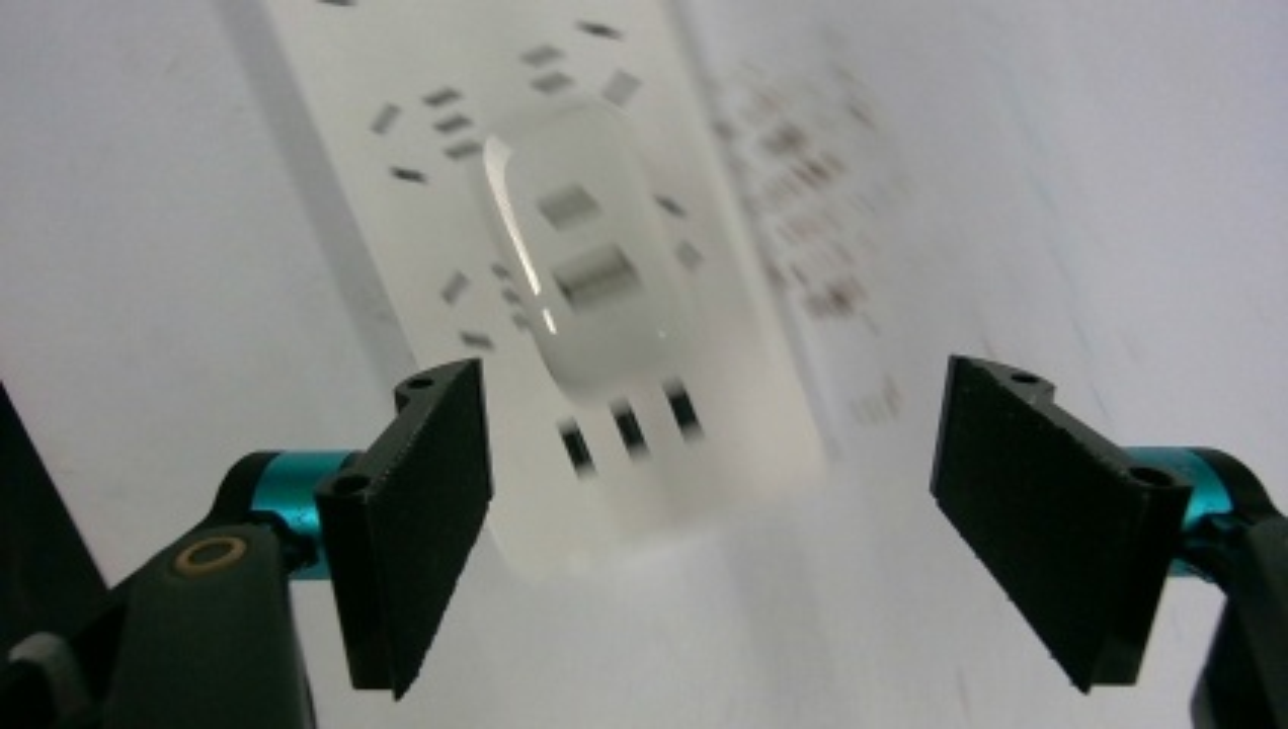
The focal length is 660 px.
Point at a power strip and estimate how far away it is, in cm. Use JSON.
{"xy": [633, 460], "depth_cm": 16.2}
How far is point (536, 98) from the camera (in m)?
0.15
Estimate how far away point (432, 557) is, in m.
0.08
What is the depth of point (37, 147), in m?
0.18
